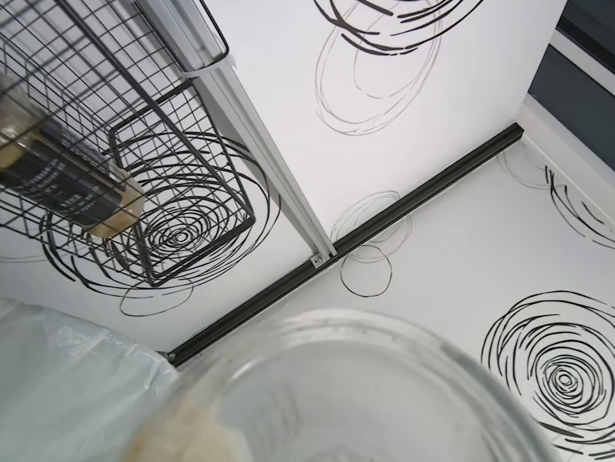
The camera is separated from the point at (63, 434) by 208 millimetres.
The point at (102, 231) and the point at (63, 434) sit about 119 millimetres from each other.
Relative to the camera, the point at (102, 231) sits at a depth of 202 millimetres.
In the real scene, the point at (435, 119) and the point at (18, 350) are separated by 619 millimetres, point to point.
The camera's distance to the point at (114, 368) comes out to 210 millimetres.
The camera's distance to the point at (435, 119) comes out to 598 millimetres.
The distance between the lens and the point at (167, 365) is 233 millimetres.
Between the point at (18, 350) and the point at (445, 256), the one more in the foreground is the point at (18, 350).
